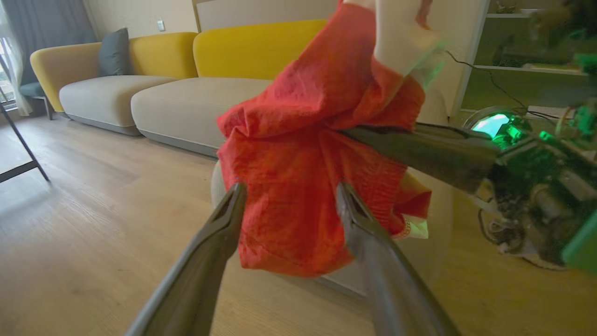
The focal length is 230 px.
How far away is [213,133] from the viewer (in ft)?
3.696

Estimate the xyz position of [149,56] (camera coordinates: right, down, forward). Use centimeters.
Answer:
(-131.7, -94.6, 202.3)

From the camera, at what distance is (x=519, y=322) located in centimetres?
51.6

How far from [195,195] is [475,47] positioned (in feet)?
5.387

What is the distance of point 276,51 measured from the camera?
1.403 meters

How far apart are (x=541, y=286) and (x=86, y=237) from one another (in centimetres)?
147.6

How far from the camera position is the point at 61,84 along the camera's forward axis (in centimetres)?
203.8

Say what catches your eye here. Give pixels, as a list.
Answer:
- hanging red cloth (288, 154)

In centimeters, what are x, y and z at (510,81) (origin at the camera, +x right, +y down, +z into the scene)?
(117.1, -43.6, 119.5)

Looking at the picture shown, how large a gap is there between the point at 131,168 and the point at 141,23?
79.36 inches

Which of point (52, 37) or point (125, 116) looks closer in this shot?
point (125, 116)

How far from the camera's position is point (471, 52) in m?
1.229

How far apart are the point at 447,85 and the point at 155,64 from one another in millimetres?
2320

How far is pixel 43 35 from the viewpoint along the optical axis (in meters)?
2.270

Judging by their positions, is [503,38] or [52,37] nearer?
[503,38]

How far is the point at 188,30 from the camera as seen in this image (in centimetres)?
211.2

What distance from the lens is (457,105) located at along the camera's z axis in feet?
4.510

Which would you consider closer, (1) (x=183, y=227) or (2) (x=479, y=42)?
(1) (x=183, y=227)
